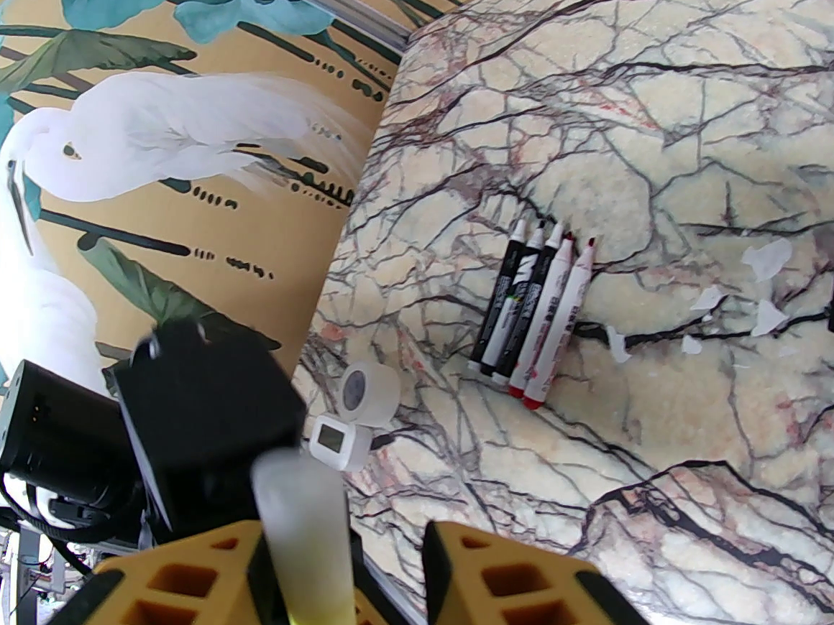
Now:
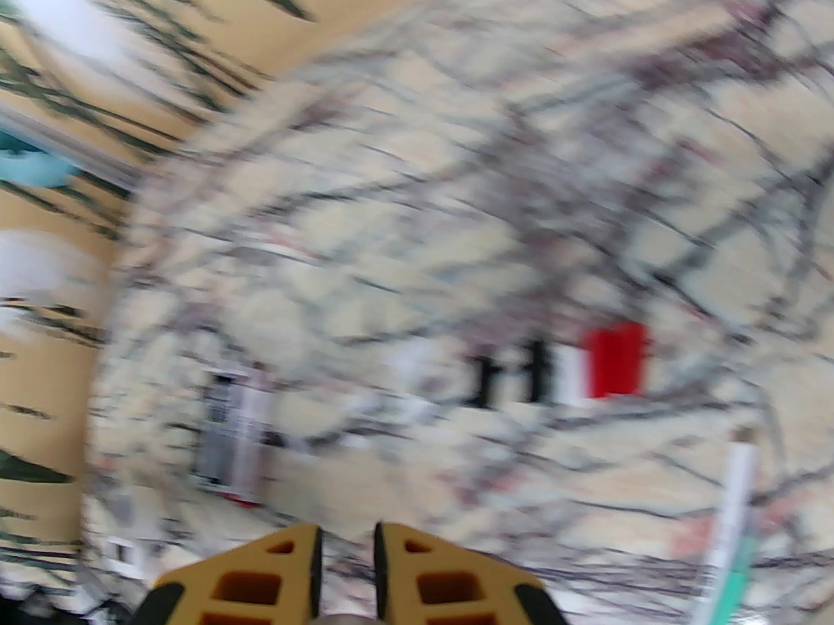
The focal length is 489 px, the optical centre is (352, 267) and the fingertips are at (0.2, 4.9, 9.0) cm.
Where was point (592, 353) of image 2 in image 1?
out of view
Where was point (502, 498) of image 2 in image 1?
[830, 441]
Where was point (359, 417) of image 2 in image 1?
[697, 317]
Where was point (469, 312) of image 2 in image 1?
[833, 221]
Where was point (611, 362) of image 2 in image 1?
out of view
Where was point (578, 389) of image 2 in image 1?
out of view
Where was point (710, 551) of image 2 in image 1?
out of view
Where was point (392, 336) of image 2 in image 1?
[748, 230]
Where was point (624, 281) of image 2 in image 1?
out of view
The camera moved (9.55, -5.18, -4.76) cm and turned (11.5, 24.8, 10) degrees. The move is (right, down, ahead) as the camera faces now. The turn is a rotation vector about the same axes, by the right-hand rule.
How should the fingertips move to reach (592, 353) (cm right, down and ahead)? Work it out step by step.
Match in image 1: out of view, so can't triangulate
Depth by eye ≈ 23.3 cm
Right of the camera ≈ 12.8 cm
Down from the camera ≈ 4.6 cm
Offset = (right, down, depth) - fingertips = (12.8, 4.6, 23.3) - (0.2, 4.9, 9.0) = (12.6, -0.3, 14.3) cm
If I closed now, would that point be between the fingertips? no
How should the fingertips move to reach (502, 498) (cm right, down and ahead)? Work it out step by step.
Match in image 1: (830, 441)
Lens distortion: too large to triangulate
Depth by eye ≈ 24.9 cm
Right of the camera ≈ 8.8 cm
Down from the camera ≈ 13.5 cm
Offset = (right, down, depth) - fingertips = (8.8, 13.5, 24.9) - (0.2, 4.9, 9.0) = (8.6, 8.6, 15.9) cm
If I closed now, would that point be between the fingertips? no
